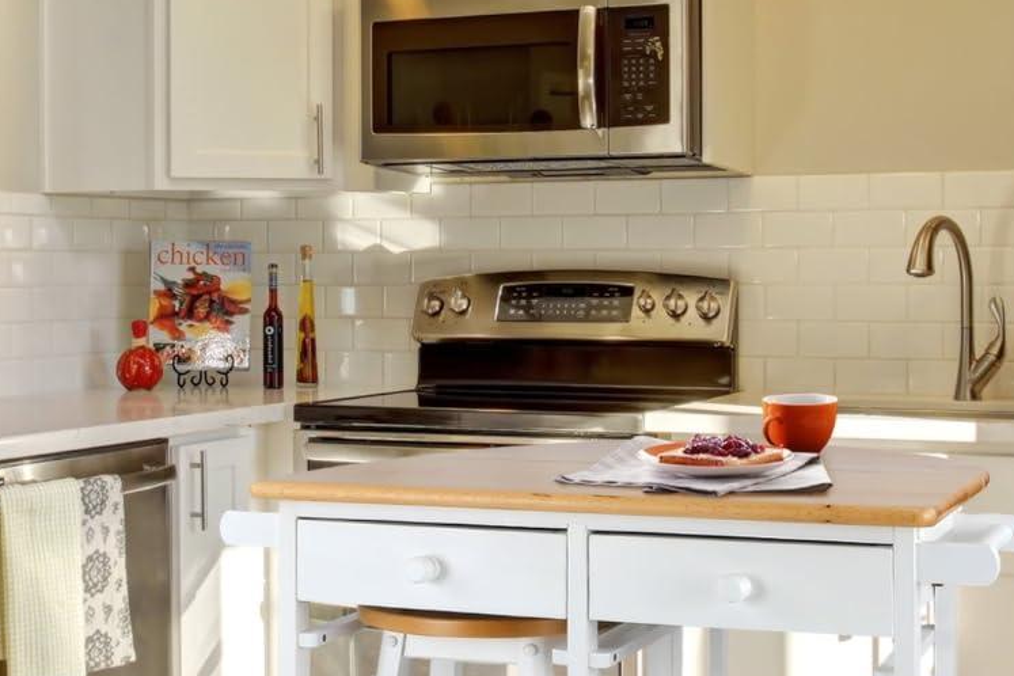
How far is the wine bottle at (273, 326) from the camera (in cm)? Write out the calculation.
Opposite edges: (274, 261), (273, 392)
True span ≈ 29.4 cm
Span in the image = √((274 - 273)² + (392 - 261)²) = 131 px
Focal length ≈ 2060 px
Distance from the camera = focal length × true span / span in the image = 2060 × 29.4 / 131 = 462.3 cm
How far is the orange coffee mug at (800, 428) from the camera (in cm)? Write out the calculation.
Opposite edges: (762, 424), (836, 424)
True span ≈ 8.9 cm
Span in the image = 836 - 762 = 74 px
Distance from the camera = focal length × true span / span in the image = 2060 × 8.9 / 74 = 247.8 cm
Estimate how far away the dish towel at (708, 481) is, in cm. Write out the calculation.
Opposite edges: (562, 474), (825, 490)
True span ≈ 29.5 cm
Span in the image = √((825 - 562)² + (490 - 474)²) = 263 px
Distance from the camera = focal length × true span / span in the image = 2060 × 29.5 / 263 = 231.1 cm
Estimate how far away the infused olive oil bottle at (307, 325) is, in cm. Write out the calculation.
Opposite edges: (308, 245), (307, 388)
True span ≈ 32.4 cm
Span in the image = √((308 - 307)² + (388 - 245)²) = 143 px
Distance from the camera = focal length × true span / span in the image = 2060 × 32.4 / 143 = 466.7 cm
